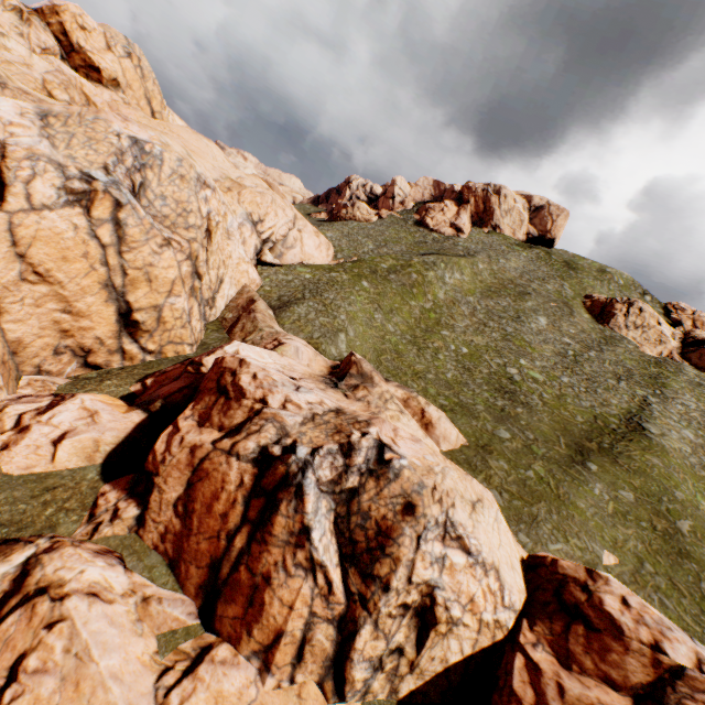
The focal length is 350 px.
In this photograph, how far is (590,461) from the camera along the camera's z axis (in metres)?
27.6

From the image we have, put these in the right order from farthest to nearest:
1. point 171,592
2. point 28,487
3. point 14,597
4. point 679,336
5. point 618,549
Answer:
point 679,336
point 618,549
point 28,487
point 171,592
point 14,597

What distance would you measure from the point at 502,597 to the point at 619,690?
368cm

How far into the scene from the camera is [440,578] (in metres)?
12.3

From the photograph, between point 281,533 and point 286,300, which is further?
point 286,300

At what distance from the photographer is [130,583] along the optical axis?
1268 cm

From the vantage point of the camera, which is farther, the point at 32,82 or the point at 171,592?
the point at 32,82

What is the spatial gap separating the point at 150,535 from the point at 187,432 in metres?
4.29

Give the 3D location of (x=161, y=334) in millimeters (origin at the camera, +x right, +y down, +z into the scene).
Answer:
(-13902, -1322, 25641)

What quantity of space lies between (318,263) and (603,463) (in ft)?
130

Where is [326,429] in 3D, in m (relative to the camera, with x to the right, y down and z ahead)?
(-1.14, 3.38, 15.56)

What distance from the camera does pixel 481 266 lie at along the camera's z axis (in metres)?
64.1

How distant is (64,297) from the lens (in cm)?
2045

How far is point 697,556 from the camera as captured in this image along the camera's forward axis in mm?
21281

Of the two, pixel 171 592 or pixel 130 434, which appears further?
pixel 130 434

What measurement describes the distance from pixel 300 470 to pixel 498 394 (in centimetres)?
2706

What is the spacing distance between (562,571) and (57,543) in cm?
1912

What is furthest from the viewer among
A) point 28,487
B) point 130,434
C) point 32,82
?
point 32,82

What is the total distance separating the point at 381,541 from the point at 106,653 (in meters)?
8.81

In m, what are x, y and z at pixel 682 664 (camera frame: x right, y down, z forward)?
(10.11, 9.57, 10.80)

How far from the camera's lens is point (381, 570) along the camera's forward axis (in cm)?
1209

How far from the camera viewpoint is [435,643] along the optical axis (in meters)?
12.1

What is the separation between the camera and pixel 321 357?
3002 centimetres
